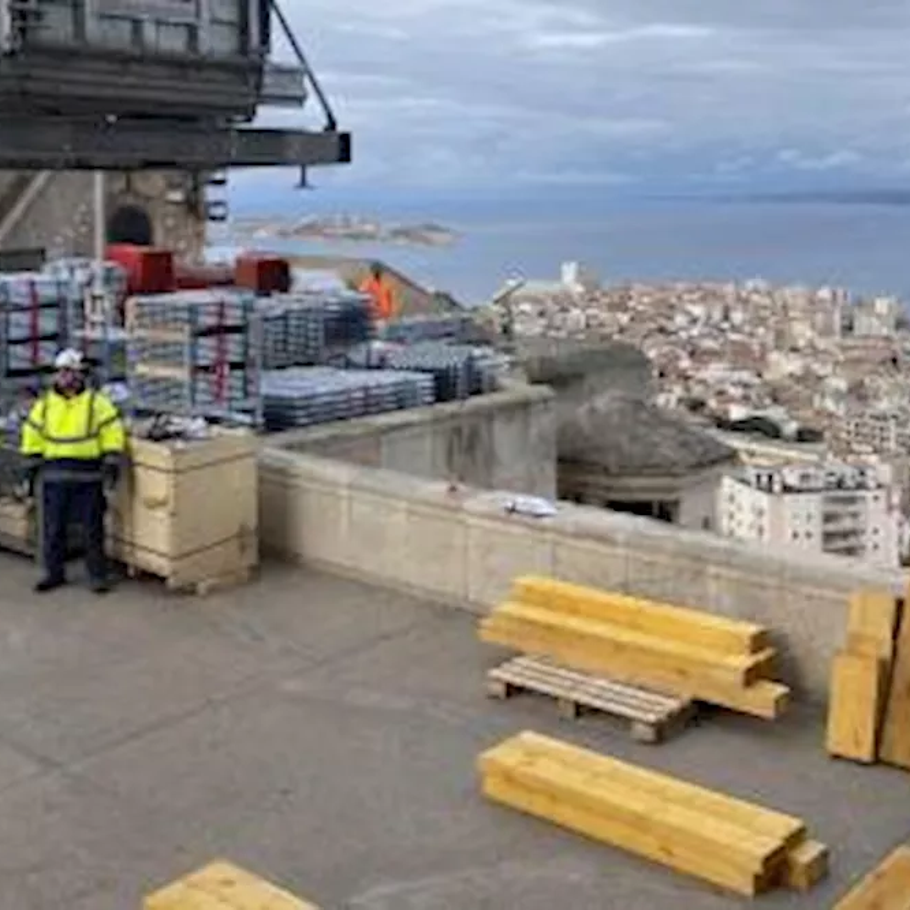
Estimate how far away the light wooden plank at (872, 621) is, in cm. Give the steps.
Endpoints: (876, 589), (865, 655)
Actual size ≈ 36.1 cm
Size in pixels = √((876 − 865)² + (655 − 589)²) = 67 px
Focal length ≈ 1420 px
Distance from the camera = focal length × actual size / size in pixels = 1420 × 36.1 / 67 = 765.1 cm
